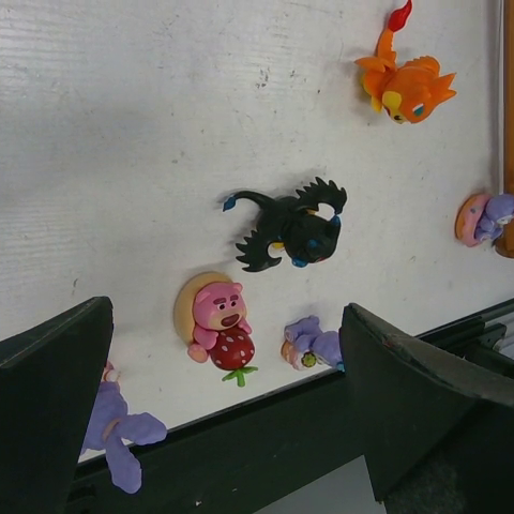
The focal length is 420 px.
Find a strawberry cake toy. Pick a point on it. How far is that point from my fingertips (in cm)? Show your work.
Where the fingertips would meet: at (224, 310), depth ≈ 14.9 cm
Strawberry cake toy: at (211, 311), depth ≈ 28.2 cm
Ahead = object depth - fingertip depth = 28.2 - 14.9 = 13.3 cm
Right of the fingertips ≈ -1.3 cm
Down from the fingertips ≈ 1.6 cm
Distance = √(ahead² + right² + down²) = √(13.3² + (-1.3)² + 1.6²) = 13.5 cm
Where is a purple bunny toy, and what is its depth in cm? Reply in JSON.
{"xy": [110, 423], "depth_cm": 23.9}
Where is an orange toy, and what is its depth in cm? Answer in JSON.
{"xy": [410, 90], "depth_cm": 29.0}
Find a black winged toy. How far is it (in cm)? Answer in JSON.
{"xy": [287, 225], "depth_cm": 29.3}
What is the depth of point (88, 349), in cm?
12.7
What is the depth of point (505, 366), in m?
0.520
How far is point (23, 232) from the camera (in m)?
0.233
